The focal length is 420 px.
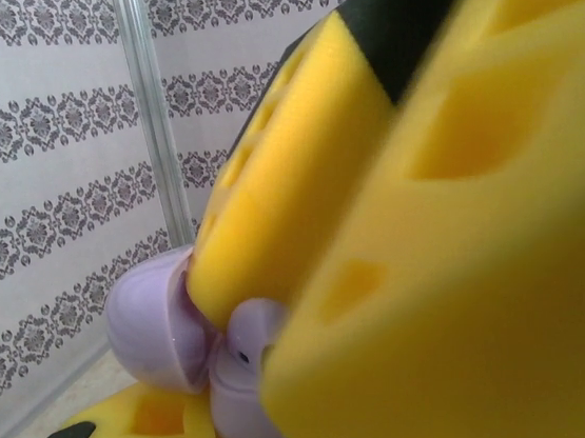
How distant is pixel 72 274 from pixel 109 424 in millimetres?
619

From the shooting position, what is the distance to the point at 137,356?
0.196 ft

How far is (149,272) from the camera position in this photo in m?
0.06

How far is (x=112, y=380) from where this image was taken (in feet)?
1.80

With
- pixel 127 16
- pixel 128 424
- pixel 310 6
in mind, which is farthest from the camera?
pixel 127 16

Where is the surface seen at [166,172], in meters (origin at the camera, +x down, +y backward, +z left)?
(-0.088, -0.774, 0.238)

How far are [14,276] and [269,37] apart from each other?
496 mm

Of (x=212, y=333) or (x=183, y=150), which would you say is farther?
(x=183, y=150)

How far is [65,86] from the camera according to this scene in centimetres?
58.6

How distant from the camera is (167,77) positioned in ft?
2.37

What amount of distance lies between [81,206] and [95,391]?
0.27 meters

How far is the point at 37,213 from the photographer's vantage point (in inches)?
21.42

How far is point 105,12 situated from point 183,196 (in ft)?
1.10

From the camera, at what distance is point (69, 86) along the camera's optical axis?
0.59 m

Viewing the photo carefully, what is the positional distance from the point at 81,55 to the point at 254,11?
26.9 cm

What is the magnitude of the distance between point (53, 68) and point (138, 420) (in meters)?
0.64

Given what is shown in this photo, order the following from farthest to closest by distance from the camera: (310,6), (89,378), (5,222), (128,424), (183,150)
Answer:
(183,150)
(310,6)
(89,378)
(5,222)
(128,424)

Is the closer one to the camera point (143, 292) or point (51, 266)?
point (143, 292)

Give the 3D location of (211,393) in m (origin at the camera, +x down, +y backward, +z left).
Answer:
(0.026, -0.061, 0.012)

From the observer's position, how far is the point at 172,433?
68 millimetres

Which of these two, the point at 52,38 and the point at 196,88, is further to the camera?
the point at 196,88

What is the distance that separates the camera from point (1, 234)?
19.61 inches

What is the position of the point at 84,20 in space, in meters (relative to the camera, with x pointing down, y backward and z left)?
(-0.300, -0.615, 0.314)
